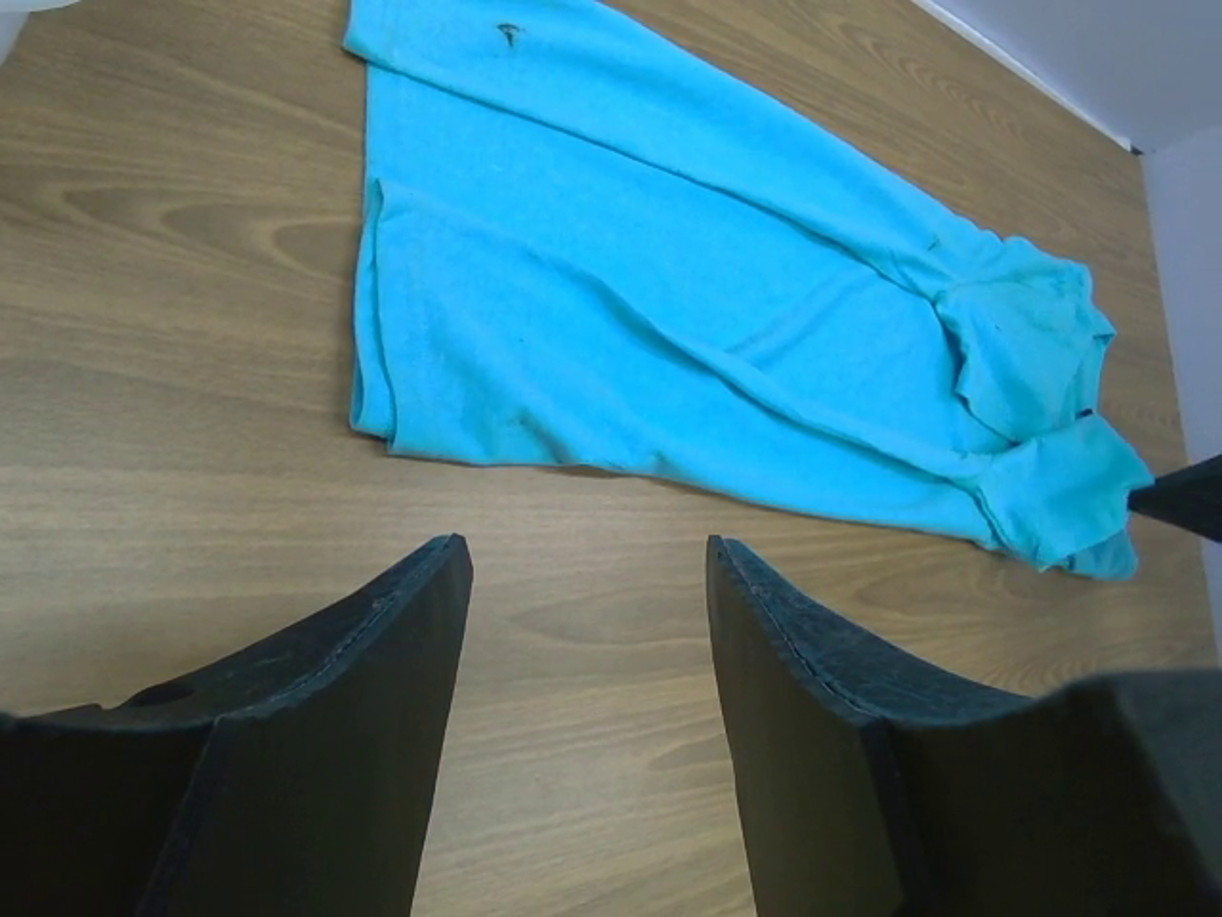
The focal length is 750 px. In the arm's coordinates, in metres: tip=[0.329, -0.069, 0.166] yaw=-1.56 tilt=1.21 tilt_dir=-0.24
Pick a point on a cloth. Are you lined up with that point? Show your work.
Cloth: pixel (631, 268)
Where the gripper would land if it went straight down: (371, 598)
Offset right in the image: about 0.112 m
Offset up in the image: about 0.165 m
Image right, in the arm's axes = (cos(yaw), sin(yaw)) = (cos(-1.56), sin(-1.56)) = (0.011, -1.000)
Image up, in the arm's axes = (-sin(yaw), cos(yaw)) = (1.000, 0.011)
Move = offset right * image right + offset up * image up = 0.112 * (0.011, -1.000) + 0.165 * (1.000, 0.011) = (0.166, -0.110) m
New position = tip + move = (0.329, -0.069) + (0.166, -0.110) = (0.495, -0.179) m
Distance to move = sqrt(0.166^2 + (-0.110)^2) = 0.199 m
Lined up (within 0.02 m)? 0.199 >= 0.02, so no
